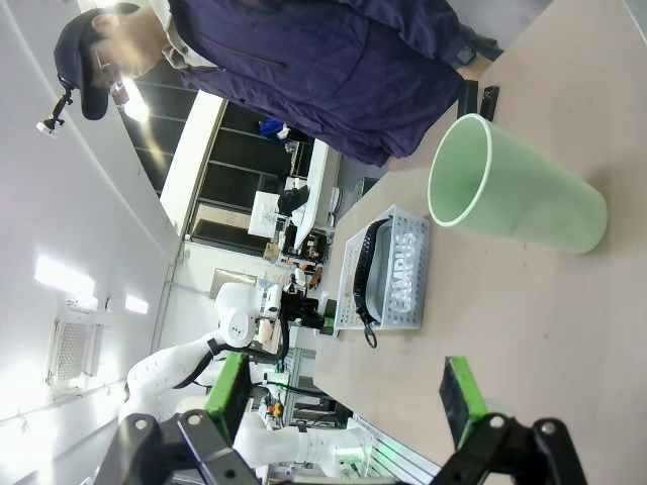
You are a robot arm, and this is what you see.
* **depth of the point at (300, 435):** 96 cm
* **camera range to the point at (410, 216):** 61 cm
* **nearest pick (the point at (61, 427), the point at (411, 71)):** The point at (411, 71)
